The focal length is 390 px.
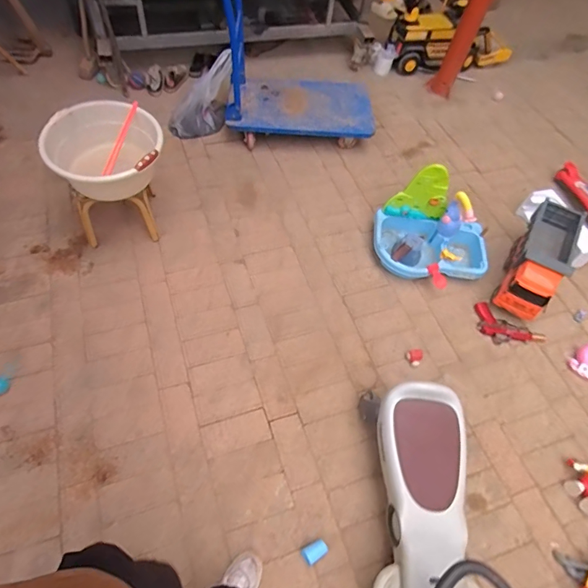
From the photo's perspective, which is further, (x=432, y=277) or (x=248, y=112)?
(x=248, y=112)

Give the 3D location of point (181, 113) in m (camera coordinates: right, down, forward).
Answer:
(-0.570, -0.902, 1.955)

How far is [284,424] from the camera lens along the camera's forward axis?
4.450 feet

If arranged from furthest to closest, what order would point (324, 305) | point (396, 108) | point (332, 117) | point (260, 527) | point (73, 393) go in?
1. point (396, 108)
2. point (332, 117)
3. point (324, 305)
4. point (73, 393)
5. point (260, 527)

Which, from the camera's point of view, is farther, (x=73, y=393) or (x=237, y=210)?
(x=237, y=210)

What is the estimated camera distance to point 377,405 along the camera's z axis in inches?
51.18

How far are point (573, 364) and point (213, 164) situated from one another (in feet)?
5.828

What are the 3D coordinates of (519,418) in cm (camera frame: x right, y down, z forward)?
(79.8, 44.5, 145.8)

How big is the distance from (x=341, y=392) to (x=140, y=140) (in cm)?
119.8

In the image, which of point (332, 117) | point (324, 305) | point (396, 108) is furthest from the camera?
point (396, 108)

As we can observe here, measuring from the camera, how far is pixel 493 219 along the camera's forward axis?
6.384 ft

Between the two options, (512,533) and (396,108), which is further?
(396,108)

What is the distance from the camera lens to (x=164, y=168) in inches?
74.80

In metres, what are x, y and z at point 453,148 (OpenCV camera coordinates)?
(0.840, -0.771, 2.179)

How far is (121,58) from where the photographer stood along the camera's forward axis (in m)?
2.075

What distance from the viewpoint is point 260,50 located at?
7.608 feet

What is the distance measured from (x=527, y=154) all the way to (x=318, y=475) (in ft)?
6.490

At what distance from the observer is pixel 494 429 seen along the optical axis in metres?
1.430

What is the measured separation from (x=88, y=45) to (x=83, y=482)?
215.8cm

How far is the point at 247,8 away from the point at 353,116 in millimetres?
1033

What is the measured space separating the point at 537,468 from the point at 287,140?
179.1 cm

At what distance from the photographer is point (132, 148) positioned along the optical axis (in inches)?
57.45

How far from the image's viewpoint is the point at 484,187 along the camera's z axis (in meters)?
2.079
